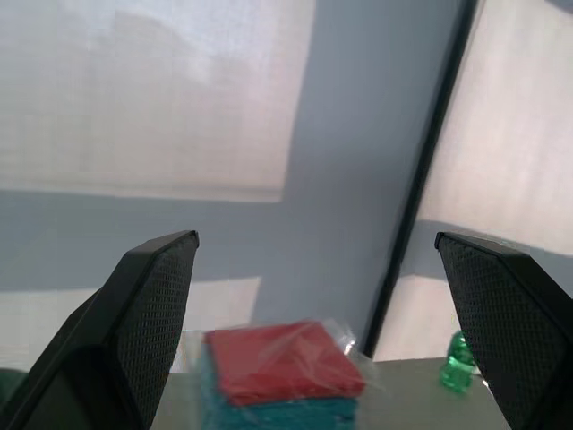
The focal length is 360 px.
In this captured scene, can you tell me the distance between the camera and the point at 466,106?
0.892 m

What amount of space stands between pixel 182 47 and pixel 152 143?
191mm

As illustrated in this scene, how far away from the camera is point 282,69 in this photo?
74.9 cm

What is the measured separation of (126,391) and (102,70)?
0.720m

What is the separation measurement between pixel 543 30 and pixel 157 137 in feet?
3.204

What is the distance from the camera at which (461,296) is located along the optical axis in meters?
0.092

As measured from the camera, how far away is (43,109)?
0.630m

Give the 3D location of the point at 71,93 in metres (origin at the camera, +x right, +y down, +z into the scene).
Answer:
(-0.390, -0.223, 0.637)

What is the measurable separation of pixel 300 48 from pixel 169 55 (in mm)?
267

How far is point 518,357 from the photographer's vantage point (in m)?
0.070

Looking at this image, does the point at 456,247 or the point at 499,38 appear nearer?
the point at 456,247

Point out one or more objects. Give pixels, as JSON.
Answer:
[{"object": "green bottle", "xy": [459, 364]}]

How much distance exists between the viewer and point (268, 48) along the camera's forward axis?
0.727 m

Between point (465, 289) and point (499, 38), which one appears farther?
point (499, 38)

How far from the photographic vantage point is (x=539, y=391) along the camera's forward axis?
6.4 centimetres

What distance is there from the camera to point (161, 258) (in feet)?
0.266

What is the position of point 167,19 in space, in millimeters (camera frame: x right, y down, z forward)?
(-218, -362, 646)

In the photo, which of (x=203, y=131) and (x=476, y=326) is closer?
(x=476, y=326)
